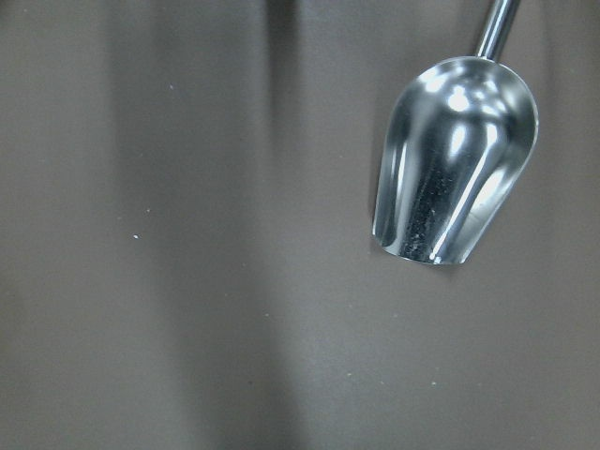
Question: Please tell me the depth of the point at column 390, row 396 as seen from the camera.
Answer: 34.9 centimeters

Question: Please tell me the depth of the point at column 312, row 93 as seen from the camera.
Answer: 32.7 centimeters

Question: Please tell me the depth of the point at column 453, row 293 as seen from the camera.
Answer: 33.9 centimeters

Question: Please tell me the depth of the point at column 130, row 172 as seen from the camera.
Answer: 33.7 centimeters

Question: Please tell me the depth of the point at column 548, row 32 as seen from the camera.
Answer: 31.7 centimeters

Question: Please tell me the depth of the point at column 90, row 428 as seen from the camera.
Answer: 35.8 centimeters

